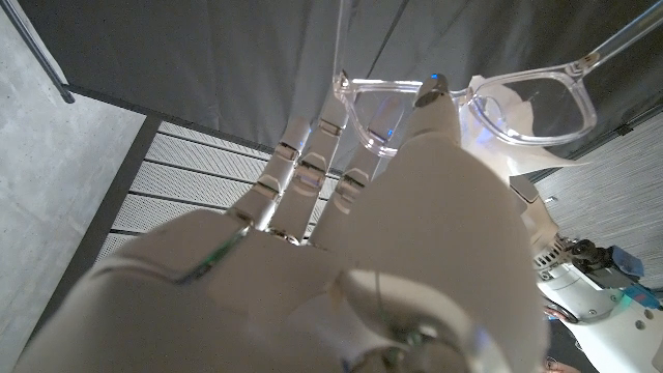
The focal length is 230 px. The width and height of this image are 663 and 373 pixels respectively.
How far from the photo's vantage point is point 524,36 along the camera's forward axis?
1.668 feet

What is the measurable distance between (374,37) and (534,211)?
44.7cm

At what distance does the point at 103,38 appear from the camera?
54.1 centimetres

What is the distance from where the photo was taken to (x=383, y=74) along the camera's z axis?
0.583 metres

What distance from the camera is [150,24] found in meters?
0.509

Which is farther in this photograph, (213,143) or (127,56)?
(213,143)

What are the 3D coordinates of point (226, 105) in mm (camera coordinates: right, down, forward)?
(-320, -242, 674)

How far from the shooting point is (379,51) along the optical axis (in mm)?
537

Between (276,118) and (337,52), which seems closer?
(337,52)

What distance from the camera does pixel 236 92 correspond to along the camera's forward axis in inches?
25.12

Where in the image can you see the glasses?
[466, 104]

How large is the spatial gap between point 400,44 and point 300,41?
8.91 inches

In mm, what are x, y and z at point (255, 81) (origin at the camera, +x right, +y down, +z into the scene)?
(-213, -277, 610)

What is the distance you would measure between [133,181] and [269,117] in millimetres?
1069

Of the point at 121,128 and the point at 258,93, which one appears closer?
the point at 258,93

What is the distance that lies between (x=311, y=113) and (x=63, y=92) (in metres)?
0.728

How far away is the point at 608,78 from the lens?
0.587 meters

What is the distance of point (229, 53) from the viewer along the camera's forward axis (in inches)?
21.72
